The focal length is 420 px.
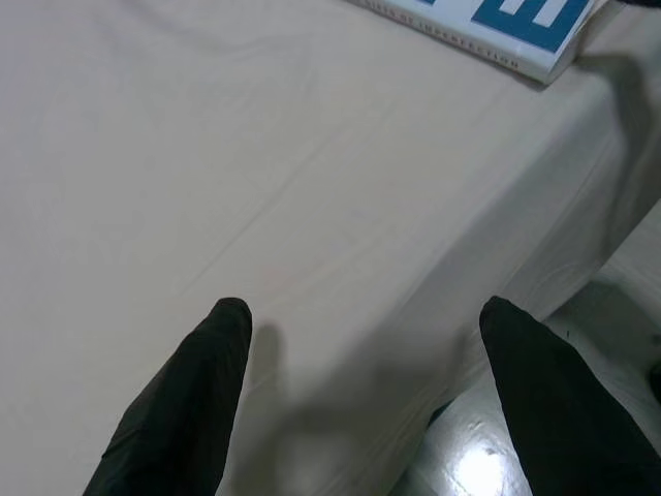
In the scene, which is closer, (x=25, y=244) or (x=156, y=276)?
(x=156, y=276)

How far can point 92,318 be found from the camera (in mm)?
167

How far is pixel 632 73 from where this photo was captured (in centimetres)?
15.4

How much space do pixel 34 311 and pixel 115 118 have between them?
4.10 inches

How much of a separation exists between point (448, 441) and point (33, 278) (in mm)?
530

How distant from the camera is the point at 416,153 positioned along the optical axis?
164 millimetres

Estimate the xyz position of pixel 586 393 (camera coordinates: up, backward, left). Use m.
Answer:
(-0.024, -0.069, -0.042)

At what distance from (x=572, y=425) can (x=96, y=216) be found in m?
0.197

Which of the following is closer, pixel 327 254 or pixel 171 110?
pixel 327 254

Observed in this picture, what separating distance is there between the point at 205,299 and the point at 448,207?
0.323ft

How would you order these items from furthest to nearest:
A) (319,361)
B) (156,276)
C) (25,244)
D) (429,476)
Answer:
1. (429,476)
2. (25,244)
3. (156,276)
4. (319,361)

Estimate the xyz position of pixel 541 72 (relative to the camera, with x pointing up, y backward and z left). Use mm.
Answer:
(66, -156, -79)

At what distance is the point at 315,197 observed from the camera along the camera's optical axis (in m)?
0.167

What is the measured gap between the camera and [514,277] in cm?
16.9

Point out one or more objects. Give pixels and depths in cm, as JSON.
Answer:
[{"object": "book", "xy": [516, 31], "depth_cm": 16.2}]

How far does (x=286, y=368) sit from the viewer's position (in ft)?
0.471

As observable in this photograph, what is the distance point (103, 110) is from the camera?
223 mm

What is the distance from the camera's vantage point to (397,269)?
0.150 metres
